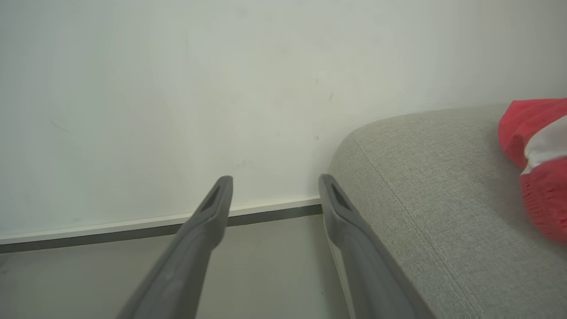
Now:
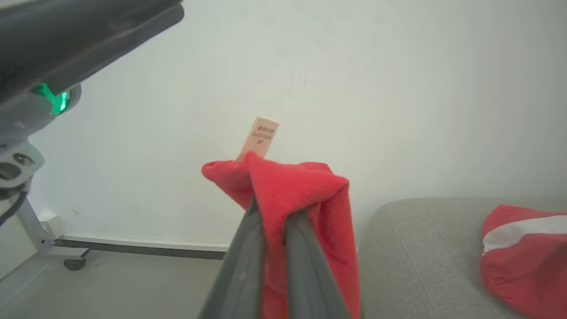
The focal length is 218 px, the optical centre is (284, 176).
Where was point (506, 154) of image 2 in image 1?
[495, 48]
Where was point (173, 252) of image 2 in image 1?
[103, 238]
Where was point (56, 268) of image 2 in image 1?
out of view
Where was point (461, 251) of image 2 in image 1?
[475, 174]
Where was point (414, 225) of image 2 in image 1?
[397, 149]
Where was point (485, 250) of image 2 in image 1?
[532, 163]
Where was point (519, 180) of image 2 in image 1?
[506, 83]
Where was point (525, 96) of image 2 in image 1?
out of view
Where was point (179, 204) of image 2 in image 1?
[83, 177]
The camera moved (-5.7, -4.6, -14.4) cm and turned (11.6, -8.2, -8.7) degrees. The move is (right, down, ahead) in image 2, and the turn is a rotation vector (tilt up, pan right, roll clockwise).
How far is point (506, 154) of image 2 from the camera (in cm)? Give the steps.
In image 1: (495, 48)
Lens distortion: too large to triangulate
Depth by eye: about 50.3 cm
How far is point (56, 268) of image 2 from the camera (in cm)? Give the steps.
In image 1: out of view, so can't triangulate
Depth by eye: about 73.3 cm
